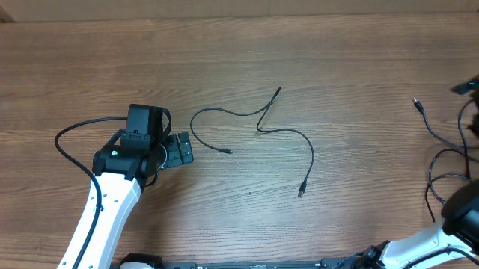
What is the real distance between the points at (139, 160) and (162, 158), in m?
0.13
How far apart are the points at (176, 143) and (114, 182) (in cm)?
21.8
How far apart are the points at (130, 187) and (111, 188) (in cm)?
2.6
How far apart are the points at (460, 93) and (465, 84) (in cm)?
2.1
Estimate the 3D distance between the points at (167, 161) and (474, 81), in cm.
65.7
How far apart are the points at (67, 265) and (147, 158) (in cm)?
18.2
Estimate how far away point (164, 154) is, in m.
0.67
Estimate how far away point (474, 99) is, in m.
0.69
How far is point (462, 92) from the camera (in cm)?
71.7
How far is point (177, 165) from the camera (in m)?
0.70
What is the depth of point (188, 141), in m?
0.72
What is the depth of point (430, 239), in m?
0.55
